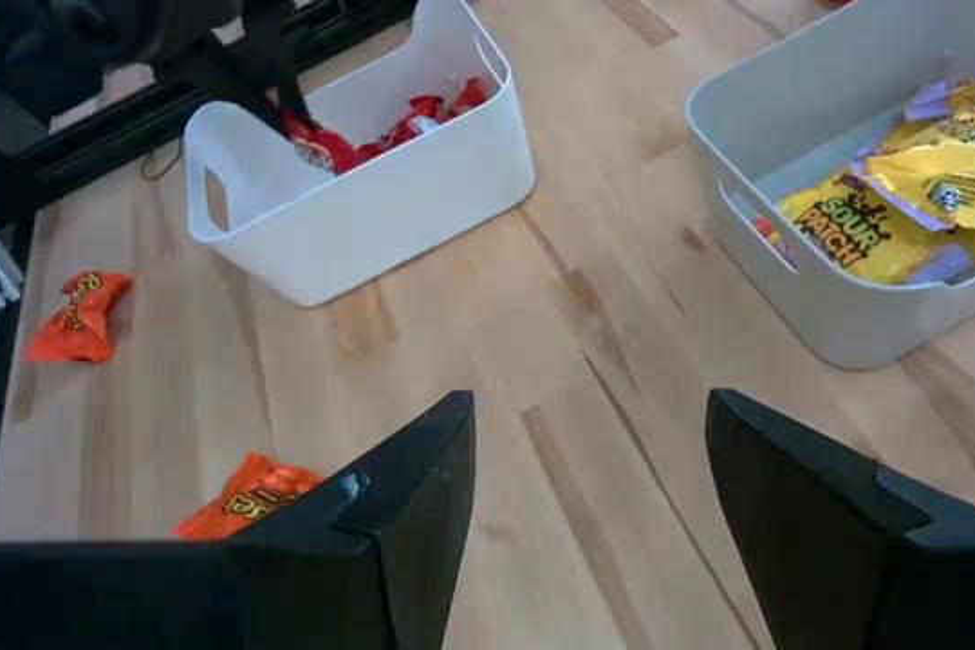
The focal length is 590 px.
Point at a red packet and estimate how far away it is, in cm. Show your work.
Position in the image: (71, 340)
Edges: (67, 359), (90, 272)
Span in the image = √((90 - 67)² + (359 - 272)²) = 90 px
Physical span ≈ 6.4 cm
Distance from the camera = focal length × physical span / span in the image = 590 × 6.4 / 90 = 42.0 cm
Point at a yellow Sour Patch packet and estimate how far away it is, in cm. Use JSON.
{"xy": [948, 174], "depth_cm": 24.6}
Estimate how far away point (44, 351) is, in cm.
38.9
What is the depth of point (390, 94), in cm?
41.3
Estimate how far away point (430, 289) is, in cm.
35.5
